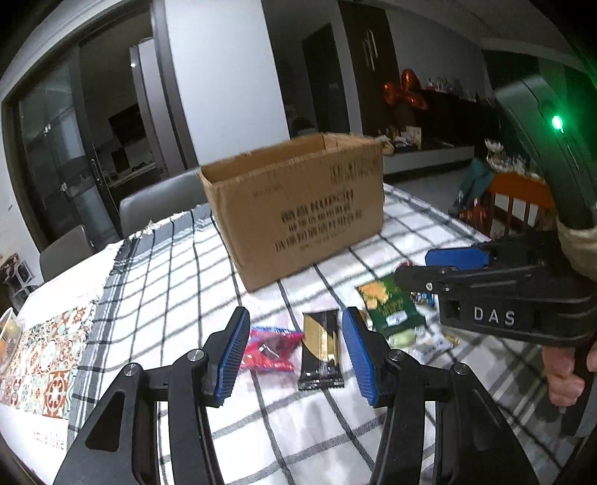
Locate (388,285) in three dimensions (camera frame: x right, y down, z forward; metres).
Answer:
(0.104, 0.036, 0.240)

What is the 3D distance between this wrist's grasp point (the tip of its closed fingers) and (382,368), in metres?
0.069

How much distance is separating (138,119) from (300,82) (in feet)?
8.386

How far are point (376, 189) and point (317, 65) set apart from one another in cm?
327.8

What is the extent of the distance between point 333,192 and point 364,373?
0.775 feet

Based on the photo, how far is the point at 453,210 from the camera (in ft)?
1.610

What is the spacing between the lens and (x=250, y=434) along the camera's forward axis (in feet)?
0.494

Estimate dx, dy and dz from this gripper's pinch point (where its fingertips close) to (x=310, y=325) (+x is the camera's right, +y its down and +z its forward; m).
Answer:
(0.015, 0.040, 0.100)

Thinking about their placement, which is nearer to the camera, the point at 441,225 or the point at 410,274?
the point at 410,274

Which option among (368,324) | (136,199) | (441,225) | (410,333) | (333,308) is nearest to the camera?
(410,333)

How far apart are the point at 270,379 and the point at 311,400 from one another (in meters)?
0.045

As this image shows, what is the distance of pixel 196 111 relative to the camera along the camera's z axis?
3.490 feet

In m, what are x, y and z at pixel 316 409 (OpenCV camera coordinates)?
(0.018, 0.134, 0.165)

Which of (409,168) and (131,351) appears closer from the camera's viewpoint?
(131,351)

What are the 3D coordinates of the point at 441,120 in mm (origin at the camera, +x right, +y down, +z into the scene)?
(1953, -1782, 2224)

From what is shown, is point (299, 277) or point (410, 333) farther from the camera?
point (299, 277)

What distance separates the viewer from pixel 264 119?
1234 mm

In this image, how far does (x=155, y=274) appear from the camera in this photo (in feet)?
1.265

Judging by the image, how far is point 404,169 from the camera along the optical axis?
218.7 centimetres

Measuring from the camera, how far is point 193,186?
667 millimetres

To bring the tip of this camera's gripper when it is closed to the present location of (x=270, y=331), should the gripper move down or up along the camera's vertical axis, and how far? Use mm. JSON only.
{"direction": "down", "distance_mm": 44}

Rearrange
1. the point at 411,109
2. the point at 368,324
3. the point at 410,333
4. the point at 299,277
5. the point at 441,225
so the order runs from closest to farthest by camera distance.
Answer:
the point at 410,333
the point at 368,324
the point at 299,277
the point at 441,225
the point at 411,109

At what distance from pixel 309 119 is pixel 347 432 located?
3.853 meters

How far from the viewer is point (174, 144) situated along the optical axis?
119.5 cm

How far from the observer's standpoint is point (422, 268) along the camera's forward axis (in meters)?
0.134

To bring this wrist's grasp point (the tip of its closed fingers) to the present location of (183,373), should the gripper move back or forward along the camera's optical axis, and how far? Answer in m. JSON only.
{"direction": "back", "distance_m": 0.066}

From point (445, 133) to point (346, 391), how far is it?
3.421m
